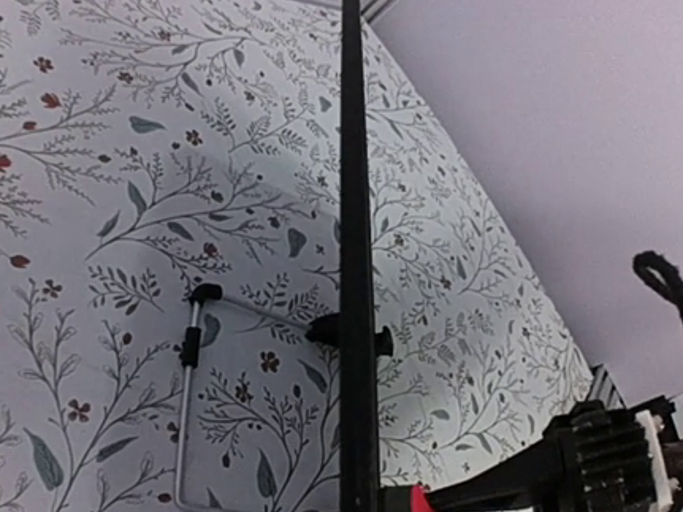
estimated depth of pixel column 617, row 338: 777 mm
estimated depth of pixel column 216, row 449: 314 mm
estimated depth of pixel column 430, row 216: 647 mm
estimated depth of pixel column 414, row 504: 211 mm
